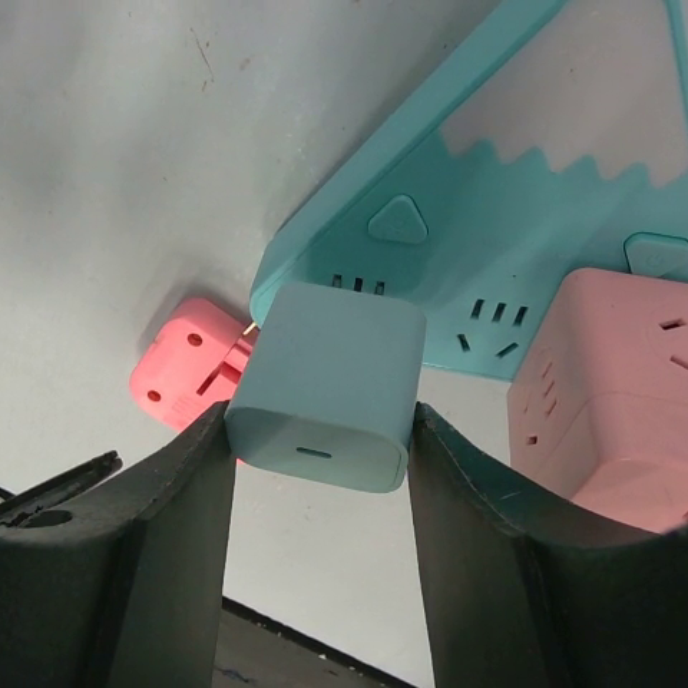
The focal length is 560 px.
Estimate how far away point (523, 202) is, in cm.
13.9
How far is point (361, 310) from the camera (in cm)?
14.2
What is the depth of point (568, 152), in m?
0.128
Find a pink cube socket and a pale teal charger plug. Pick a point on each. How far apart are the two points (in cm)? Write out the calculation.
Pink cube socket: pixel (644, 394), depth ≈ 11.7 cm
Pale teal charger plug: pixel (323, 404), depth ≈ 12.3 cm
Gap across the image ≈ 6.8 cm
Depth gap = 12.3 − 11.7 = 0.6 cm
Straight-line distance = √(gap across the image² + depth gap²) = √(6.8² + 0.6²) = 6.8 cm
